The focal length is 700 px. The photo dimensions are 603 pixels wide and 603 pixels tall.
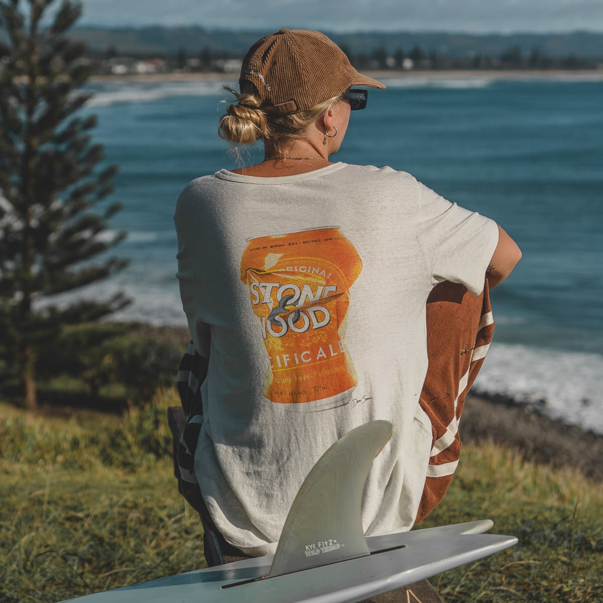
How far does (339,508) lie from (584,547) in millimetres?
1633

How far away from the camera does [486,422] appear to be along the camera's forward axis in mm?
10055

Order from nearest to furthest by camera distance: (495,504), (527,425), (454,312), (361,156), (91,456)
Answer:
(454,312) → (495,504) → (91,456) → (527,425) → (361,156)

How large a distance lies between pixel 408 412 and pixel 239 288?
47 centimetres

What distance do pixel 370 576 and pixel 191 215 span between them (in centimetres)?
86

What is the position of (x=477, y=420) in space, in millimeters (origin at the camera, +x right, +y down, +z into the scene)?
(2542, 1723, 10086)

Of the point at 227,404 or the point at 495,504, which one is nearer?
the point at 227,404

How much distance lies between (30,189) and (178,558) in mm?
12187

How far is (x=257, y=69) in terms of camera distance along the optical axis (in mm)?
1642

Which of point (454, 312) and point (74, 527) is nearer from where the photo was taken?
point (454, 312)

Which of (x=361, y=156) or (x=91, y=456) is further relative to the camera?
(x=361, y=156)

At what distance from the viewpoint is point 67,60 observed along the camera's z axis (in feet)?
42.2

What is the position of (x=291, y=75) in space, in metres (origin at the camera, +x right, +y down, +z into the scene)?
(-0.02, -0.52, 1.62)

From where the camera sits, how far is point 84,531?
280cm

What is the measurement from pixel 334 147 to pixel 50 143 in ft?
42.0

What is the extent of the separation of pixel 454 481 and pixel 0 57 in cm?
1177

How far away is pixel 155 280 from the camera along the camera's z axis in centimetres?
2048

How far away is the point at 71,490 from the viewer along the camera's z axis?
3.54 meters

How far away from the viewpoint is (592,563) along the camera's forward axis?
240 centimetres

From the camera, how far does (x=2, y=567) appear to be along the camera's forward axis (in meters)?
2.42

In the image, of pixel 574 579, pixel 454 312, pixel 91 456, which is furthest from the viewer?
pixel 91 456

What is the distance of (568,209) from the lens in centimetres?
3067

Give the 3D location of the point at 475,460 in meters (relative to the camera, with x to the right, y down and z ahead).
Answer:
(1.25, 1.14, 5.02)
